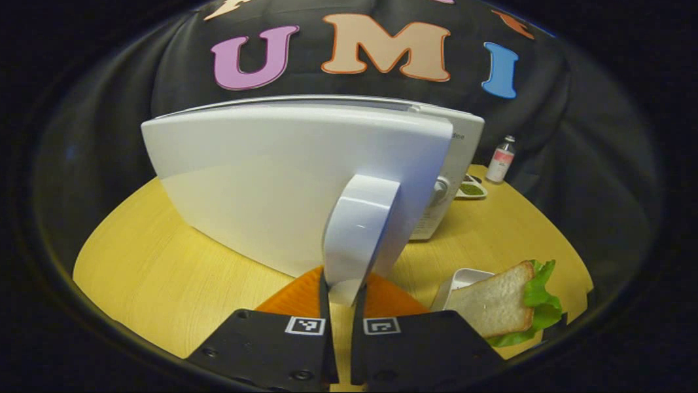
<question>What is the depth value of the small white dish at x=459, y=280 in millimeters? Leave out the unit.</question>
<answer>238</answer>
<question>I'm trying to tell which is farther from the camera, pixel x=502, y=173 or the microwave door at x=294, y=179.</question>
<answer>pixel x=502, y=173</answer>
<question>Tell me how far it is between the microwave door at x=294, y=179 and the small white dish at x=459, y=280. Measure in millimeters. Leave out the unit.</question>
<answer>264</answer>
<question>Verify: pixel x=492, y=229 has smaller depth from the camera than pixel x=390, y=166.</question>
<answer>No.</answer>
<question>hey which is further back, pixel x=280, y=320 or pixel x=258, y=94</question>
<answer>pixel x=258, y=94</answer>
